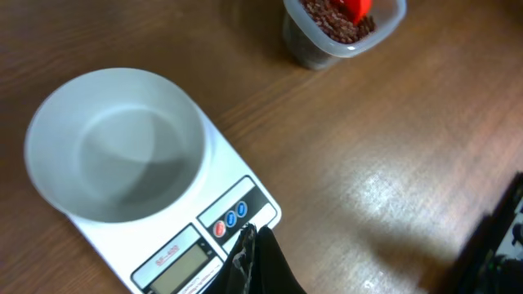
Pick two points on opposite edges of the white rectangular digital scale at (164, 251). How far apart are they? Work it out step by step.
Physical size ≈ 15.2 cm
Edge pixels: (114, 271), (245, 163)
Size in the image = √((245 - 114)² + (271 - 163)²) = 170 px
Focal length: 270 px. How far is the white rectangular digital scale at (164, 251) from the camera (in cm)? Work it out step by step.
Depth = focal length · physical size / size in the image = 270 · 15.2 / 170 = 24.1 cm
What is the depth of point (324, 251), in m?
0.305
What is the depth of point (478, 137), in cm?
42.4
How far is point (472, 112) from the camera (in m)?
0.435
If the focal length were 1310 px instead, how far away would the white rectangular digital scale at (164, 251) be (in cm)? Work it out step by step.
Depth = focal length · physical size / size in the image = 1310 · 15.2 / 170 = 117.1 cm
